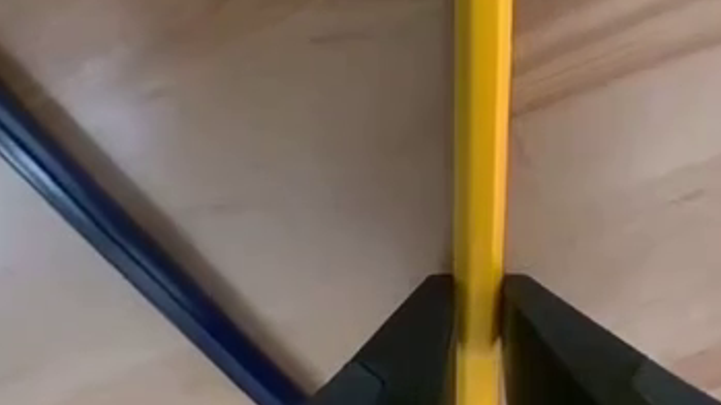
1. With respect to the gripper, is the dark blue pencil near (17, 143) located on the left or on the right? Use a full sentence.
With respect to the fingers, the dark blue pencil near (17, 143) is located on the left.
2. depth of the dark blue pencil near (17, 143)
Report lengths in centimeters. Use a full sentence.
Relative to the camera, the dark blue pencil near (17, 143) sits at a depth of 9.9cm.
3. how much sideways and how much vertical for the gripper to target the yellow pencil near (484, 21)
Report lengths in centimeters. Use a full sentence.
In the plane perpendicular to the gripper's axis, the tool must move to align with the yellow pencil near (484, 21) by 0.2cm to the left and 4.5cm up.
